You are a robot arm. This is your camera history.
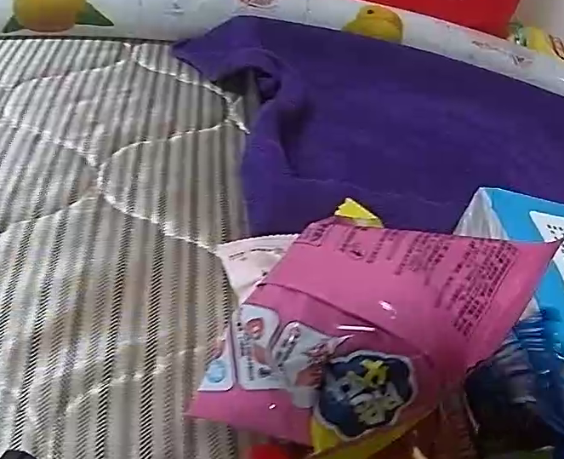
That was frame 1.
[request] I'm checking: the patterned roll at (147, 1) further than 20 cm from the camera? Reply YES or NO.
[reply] YES
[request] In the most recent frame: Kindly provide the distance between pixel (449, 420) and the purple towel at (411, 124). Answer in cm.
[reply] 25.0 cm
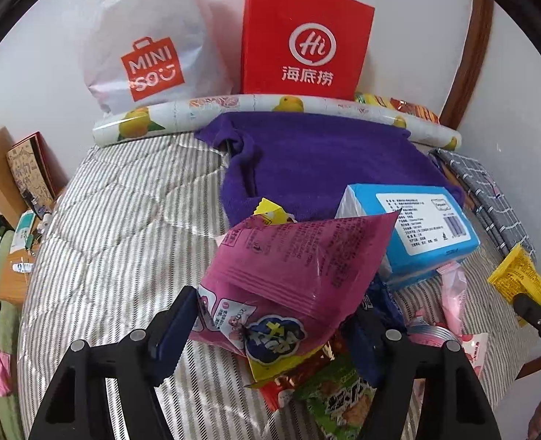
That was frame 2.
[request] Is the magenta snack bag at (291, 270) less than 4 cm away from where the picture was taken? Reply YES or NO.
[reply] NO
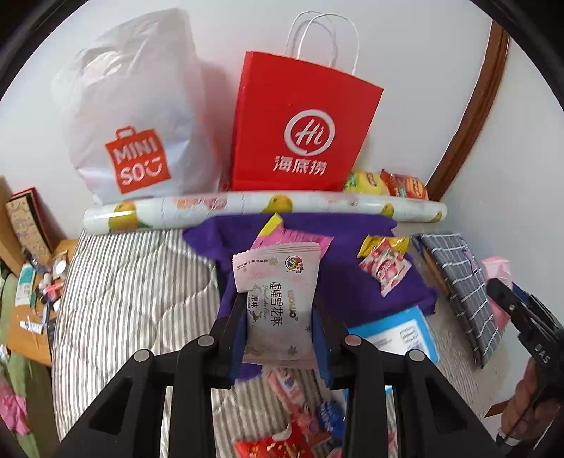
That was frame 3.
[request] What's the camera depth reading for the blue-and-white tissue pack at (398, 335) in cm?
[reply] 21.1 cm
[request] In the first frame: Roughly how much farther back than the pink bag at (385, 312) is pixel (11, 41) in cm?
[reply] 21.0 cm
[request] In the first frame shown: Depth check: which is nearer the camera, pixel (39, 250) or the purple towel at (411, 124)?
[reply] Pixel (39, 250)
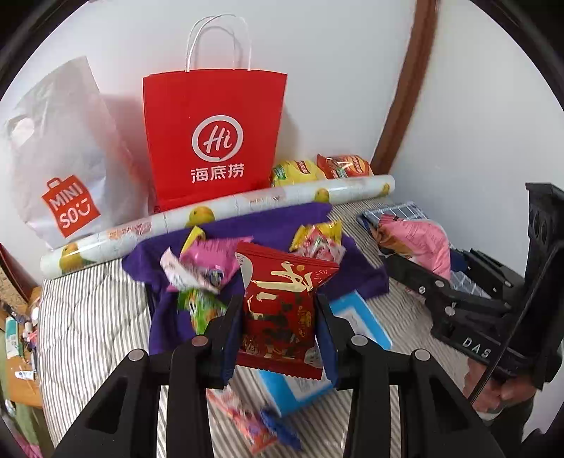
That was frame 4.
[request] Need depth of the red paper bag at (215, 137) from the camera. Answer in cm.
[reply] 30.5 cm
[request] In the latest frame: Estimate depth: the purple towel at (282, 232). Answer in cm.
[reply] 39.3 cm
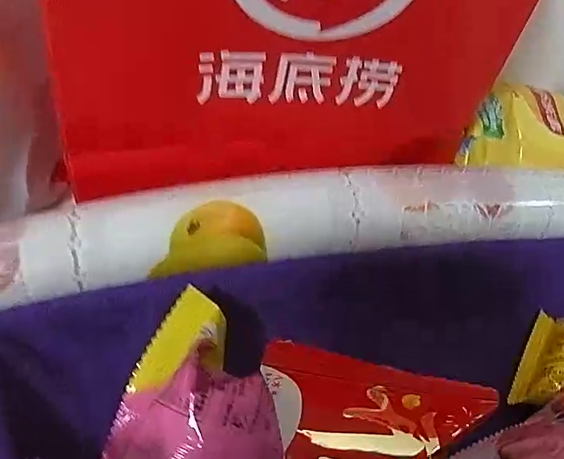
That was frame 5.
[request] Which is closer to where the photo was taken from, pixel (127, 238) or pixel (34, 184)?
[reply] Pixel (127, 238)
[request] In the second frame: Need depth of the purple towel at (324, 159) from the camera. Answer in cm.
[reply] 31.1 cm
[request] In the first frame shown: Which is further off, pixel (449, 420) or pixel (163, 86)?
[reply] Pixel (163, 86)
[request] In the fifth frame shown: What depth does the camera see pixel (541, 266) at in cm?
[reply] 25.9 cm
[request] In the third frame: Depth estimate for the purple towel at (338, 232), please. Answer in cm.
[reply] 38.4 cm
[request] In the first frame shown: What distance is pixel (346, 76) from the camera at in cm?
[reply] 38.8 cm
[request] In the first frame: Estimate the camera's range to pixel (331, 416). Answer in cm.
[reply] 13.8 cm
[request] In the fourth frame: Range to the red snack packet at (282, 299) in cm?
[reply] 10.3 cm
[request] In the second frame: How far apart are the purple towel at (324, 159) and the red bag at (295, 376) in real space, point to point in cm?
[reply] 27.5 cm
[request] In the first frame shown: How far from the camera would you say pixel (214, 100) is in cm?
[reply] 34.2 cm
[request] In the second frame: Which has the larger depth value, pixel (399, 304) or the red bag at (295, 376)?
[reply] Pixel (399, 304)
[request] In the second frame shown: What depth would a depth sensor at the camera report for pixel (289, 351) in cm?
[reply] 8.6 cm
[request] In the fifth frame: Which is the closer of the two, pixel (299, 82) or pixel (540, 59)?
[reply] Pixel (299, 82)
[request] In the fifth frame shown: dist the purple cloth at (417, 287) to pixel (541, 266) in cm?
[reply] 8.4 cm
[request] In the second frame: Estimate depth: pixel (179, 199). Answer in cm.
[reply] 23.6 cm
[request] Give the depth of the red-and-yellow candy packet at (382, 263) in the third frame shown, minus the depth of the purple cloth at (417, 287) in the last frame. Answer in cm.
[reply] 8.3 cm
